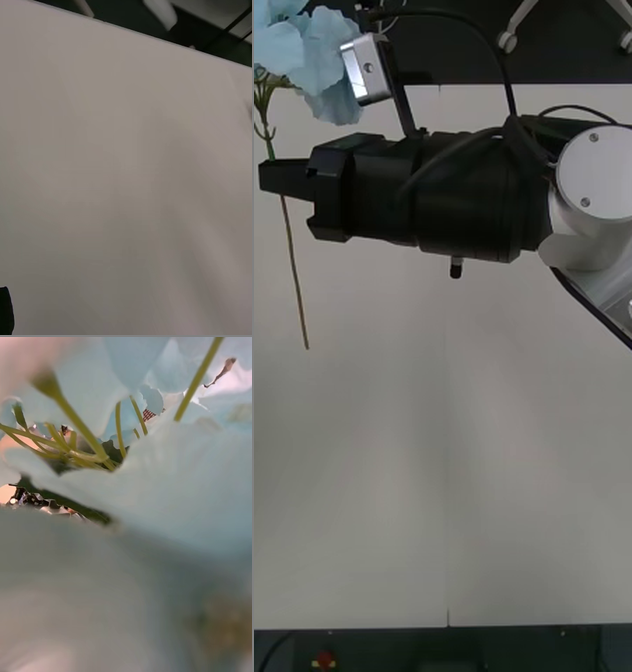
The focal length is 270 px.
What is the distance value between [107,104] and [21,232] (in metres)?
0.26

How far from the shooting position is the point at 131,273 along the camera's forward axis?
0.38 metres

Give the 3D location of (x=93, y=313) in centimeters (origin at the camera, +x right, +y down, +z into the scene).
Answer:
(-3.8, 17.3, 32.5)

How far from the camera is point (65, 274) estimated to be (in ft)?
1.06

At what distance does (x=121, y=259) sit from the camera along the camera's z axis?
374 mm

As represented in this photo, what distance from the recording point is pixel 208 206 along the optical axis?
1.730 ft

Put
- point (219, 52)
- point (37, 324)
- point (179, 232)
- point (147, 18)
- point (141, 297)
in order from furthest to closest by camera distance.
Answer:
point (219, 52) → point (147, 18) → point (179, 232) → point (141, 297) → point (37, 324)

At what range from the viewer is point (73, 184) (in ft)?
1.23

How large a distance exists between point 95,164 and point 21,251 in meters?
0.16

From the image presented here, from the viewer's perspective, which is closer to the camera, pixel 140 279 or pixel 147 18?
pixel 140 279

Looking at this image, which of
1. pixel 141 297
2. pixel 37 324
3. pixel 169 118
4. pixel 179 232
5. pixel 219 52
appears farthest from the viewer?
pixel 219 52

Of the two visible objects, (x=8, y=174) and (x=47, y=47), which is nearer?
(x=8, y=174)

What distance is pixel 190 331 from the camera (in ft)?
1.29

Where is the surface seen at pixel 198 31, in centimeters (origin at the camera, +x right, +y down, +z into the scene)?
(75.1, -141.6, 274.5)

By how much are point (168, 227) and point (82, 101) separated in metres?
0.25

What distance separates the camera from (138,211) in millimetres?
423

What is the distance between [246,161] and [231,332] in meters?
0.40

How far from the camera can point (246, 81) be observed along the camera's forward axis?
918mm

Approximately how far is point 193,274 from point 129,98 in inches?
12.89

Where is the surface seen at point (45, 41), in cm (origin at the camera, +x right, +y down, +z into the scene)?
(-13.3, -20.8, 44.8)

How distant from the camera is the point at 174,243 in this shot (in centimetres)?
43.9

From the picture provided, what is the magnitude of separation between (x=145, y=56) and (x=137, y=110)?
6.71 inches

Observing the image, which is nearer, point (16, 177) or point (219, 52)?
point (16, 177)
